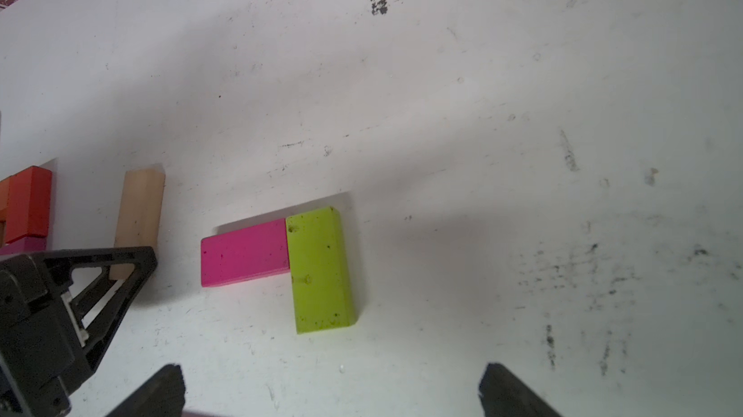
Advance the TCP 15 cm along its approach direction: would it remain short of the magenta block seen at x=246, y=258?
nope

The gripper needs to line up with the magenta block seen at x=246, y=258; what side-to-side move does that take, in cm? Round it.
left 5

